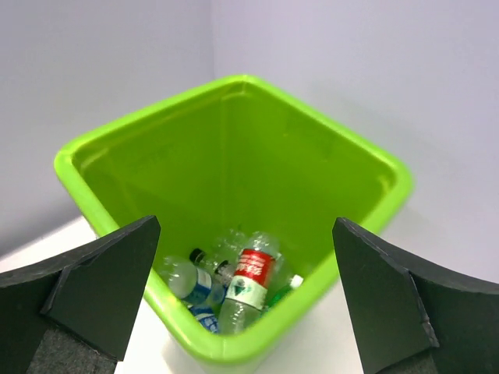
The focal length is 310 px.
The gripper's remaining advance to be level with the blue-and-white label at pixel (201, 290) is 11 centimetres.
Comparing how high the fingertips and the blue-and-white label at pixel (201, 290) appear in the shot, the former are higher.
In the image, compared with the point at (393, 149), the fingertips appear lower.
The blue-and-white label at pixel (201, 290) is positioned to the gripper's left.
